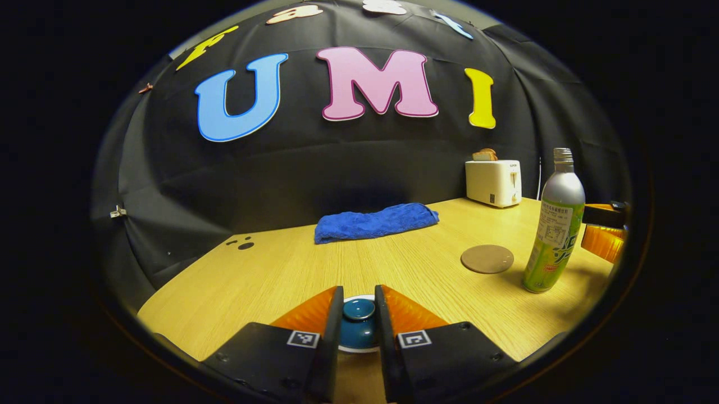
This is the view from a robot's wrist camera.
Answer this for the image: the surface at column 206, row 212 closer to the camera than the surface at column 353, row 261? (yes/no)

No

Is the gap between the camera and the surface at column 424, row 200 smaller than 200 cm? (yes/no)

Yes

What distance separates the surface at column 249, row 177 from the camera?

47.8 cm

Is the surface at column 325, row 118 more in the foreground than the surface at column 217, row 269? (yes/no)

No

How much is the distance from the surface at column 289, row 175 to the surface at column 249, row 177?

13.1 cm

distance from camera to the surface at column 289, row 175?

50.5 cm

